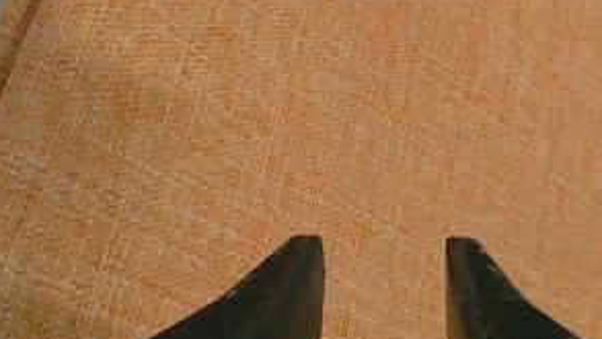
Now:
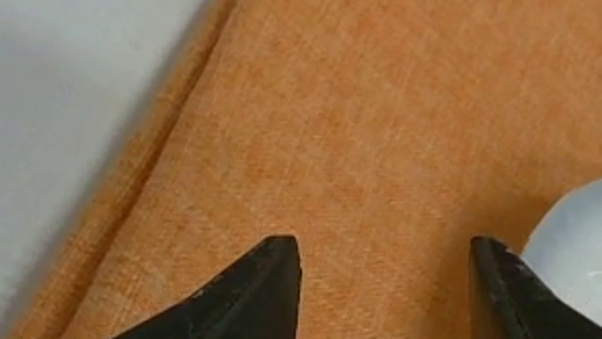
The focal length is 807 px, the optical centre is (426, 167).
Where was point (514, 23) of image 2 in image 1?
out of view
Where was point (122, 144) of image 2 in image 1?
out of view
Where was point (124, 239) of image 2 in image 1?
out of view
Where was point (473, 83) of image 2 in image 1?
out of view
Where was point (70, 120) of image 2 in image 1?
out of view
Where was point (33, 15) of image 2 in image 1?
out of view
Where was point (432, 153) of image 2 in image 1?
[351, 59]
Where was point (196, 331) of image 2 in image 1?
on the gripper
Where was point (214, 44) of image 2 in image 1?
out of view
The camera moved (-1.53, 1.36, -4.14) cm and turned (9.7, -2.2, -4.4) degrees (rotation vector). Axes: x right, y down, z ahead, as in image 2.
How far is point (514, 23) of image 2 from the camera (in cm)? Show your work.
Same point in image 1: out of view, so can't triangulate
Depth ≈ 35.3 cm
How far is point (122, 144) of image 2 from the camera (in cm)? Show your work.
Same point in image 1: out of view, so can't triangulate
Depth ≈ 23.6 cm
